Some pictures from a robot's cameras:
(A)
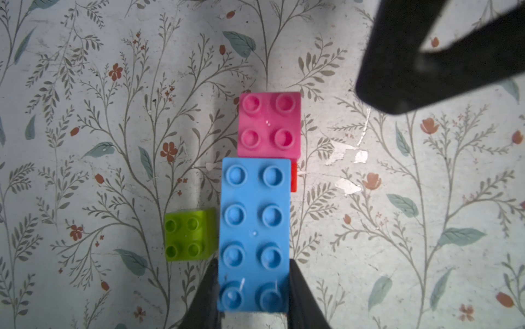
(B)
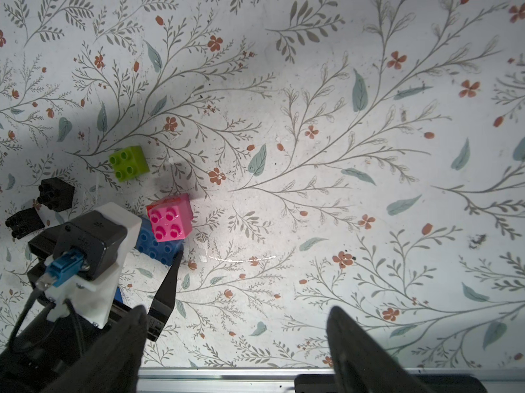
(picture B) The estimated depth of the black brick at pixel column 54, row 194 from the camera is 10in.
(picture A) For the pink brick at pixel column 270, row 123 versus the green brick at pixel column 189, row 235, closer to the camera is the pink brick.
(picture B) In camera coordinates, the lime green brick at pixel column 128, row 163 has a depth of 9in.
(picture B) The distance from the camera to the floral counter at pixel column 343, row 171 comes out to 9in.
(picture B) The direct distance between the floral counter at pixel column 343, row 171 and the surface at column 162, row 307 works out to 9in.
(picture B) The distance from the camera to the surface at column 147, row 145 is 10in.
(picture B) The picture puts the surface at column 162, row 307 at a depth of 8in.
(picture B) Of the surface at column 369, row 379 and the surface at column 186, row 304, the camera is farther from the surface at column 186, row 304.
